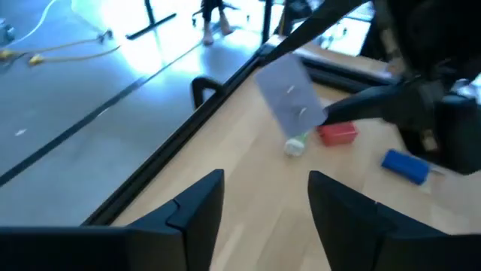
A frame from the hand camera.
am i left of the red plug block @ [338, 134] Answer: yes
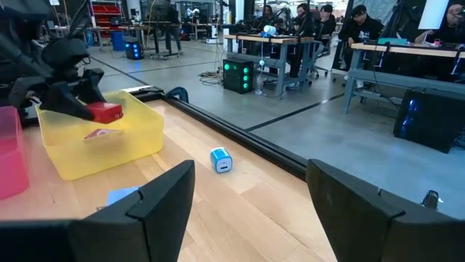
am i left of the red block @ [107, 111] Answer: no
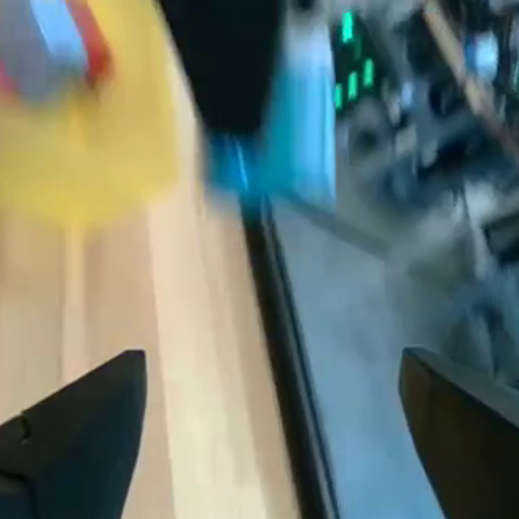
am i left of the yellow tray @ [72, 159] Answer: no
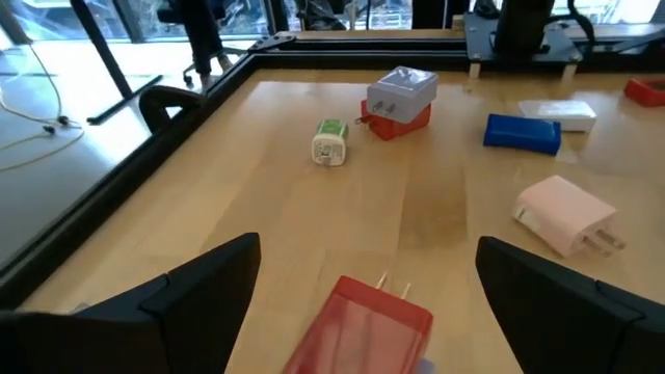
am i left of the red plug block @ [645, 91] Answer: yes
